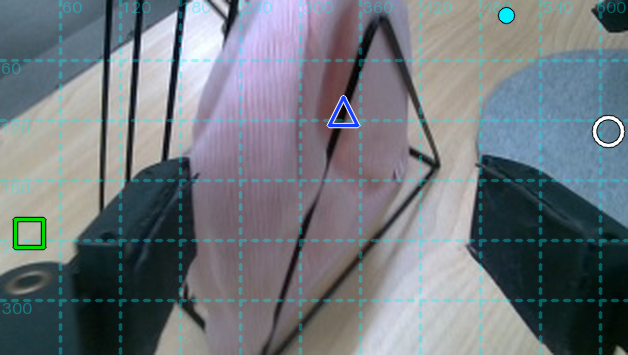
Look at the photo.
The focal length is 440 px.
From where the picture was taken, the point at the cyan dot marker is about 429 millimetres away.
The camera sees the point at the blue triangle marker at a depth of 158 millimetres.
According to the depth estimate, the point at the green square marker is 305 millimetres from the camera.
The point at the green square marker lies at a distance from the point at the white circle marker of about 428 millimetres.
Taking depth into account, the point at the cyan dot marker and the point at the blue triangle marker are 348 millimetres apart.
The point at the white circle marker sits 335 millimetres from the camera.
